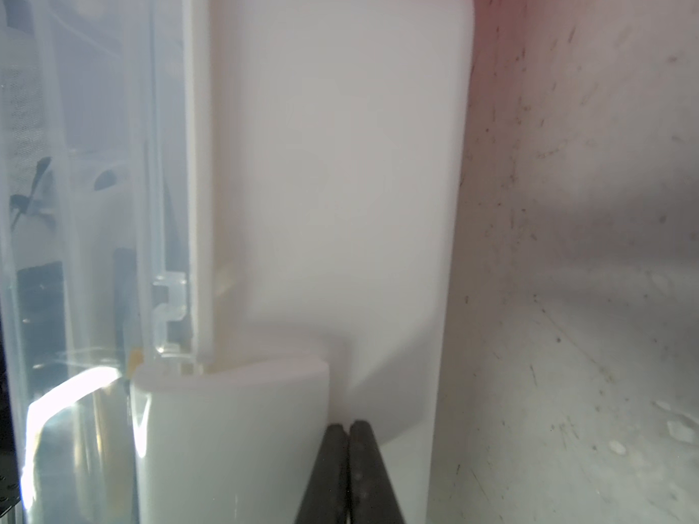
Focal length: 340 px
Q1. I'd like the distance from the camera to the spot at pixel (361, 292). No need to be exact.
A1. Maybe 9 centimeters.

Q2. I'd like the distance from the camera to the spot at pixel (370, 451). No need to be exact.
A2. Maybe 8 centimeters.

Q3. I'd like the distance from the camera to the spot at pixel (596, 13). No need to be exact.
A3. Maybe 10 centimeters.

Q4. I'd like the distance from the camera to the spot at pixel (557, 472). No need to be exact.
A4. Maybe 12 centimeters.

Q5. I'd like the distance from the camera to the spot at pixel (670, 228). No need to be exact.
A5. Maybe 9 centimeters.

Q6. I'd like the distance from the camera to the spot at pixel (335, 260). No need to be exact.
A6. Maybe 8 centimeters.

